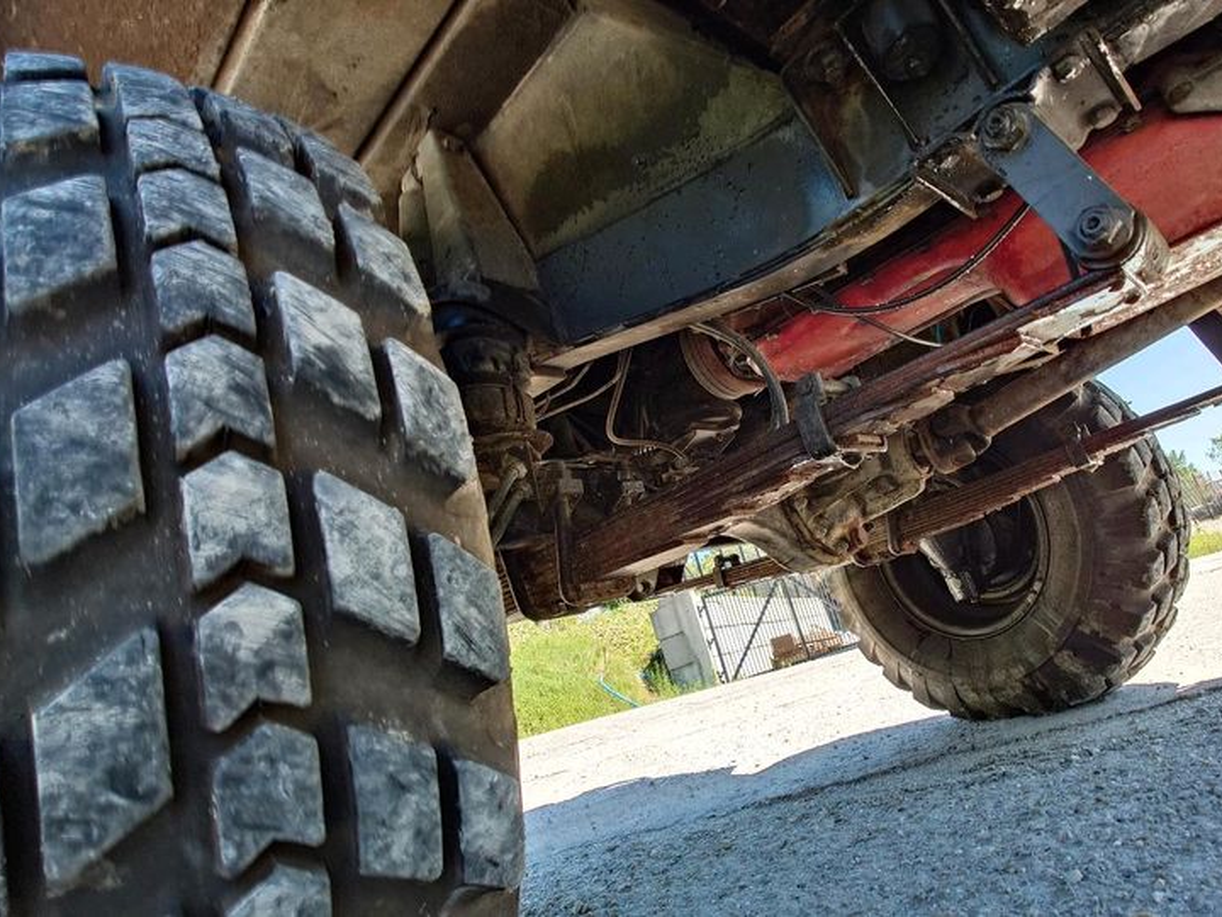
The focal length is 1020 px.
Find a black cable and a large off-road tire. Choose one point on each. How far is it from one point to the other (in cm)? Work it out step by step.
Black cable: at (930, 287), depth ≈ 132.9 cm
Large off-road tire: at (1048, 583), depth ≈ 220.9 cm
Offset across the image ≈ 66.1 cm
Depth offset = 220.9 - 132.9 = 88.0 cm
Total distance = √(offset across the image² + depth offset²) = √(66.1² + 88.0²) = 110.1 cm
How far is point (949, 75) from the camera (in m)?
1.169
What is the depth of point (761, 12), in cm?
126.8
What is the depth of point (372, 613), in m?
0.741
